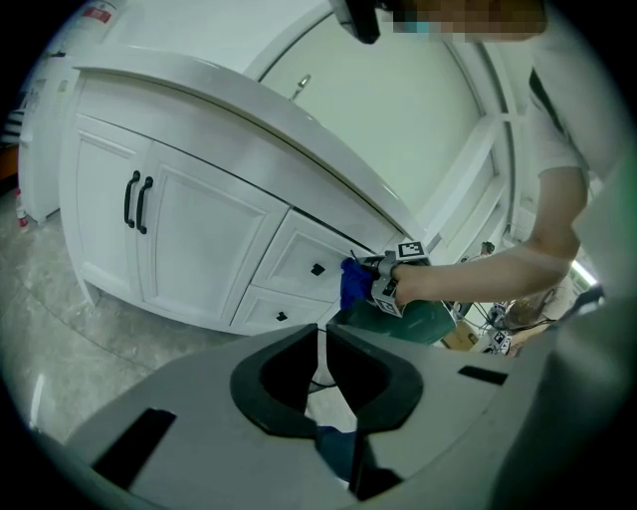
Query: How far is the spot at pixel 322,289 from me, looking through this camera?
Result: about 46 cm
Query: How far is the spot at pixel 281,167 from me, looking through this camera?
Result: about 24 cm
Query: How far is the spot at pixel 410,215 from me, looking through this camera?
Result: about 33 cm
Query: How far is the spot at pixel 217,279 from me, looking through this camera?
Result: about 32 cm
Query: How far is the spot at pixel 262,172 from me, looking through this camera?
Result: about 23 cm
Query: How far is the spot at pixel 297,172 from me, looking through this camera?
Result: about 25 cm
